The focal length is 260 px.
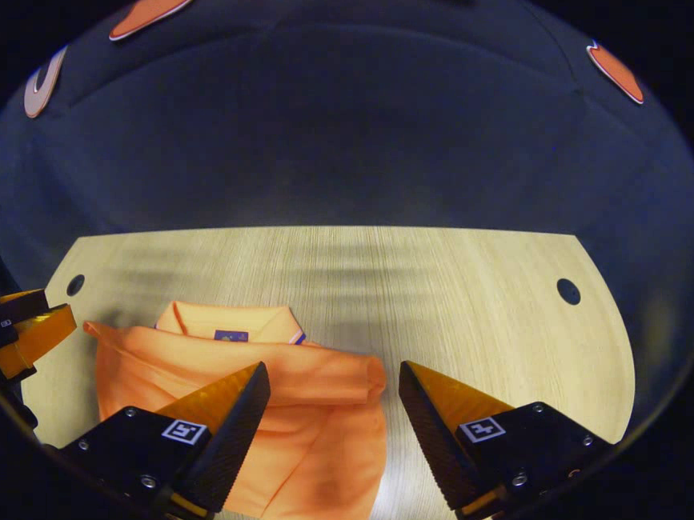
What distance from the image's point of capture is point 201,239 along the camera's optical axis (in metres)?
0.37

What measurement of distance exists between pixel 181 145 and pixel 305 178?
0.17 m

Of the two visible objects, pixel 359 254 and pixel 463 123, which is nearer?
pixel 463 123

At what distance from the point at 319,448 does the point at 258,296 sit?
0.21 meters

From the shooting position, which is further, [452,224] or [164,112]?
[452,224]

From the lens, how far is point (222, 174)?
28.9 centimetres

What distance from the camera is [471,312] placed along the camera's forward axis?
0.29m

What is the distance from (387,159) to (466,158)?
0.319 ft

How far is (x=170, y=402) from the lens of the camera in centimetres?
17.9

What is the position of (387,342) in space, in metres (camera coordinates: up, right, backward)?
(-0.100, 0.044, -0.260)

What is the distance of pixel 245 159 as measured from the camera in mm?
271

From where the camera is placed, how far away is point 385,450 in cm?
17.3

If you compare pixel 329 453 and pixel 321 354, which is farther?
pixel 321 354

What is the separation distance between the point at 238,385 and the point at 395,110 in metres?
0.29

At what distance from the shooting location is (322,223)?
38.7cm

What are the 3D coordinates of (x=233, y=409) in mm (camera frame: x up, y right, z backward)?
(-76, -49, -88)

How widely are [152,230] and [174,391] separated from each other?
1.146 ft

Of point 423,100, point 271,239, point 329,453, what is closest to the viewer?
point 329,453

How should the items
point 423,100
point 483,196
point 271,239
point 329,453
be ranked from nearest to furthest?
1. point 329,453
2. point 423,100
3. point 483,196
4. point 271,239

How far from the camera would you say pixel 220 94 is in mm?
186

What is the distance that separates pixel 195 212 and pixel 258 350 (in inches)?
10.52

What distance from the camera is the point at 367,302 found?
0.979 feet

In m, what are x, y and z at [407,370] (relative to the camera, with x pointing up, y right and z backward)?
(-0.075, 0.038, -0.139)
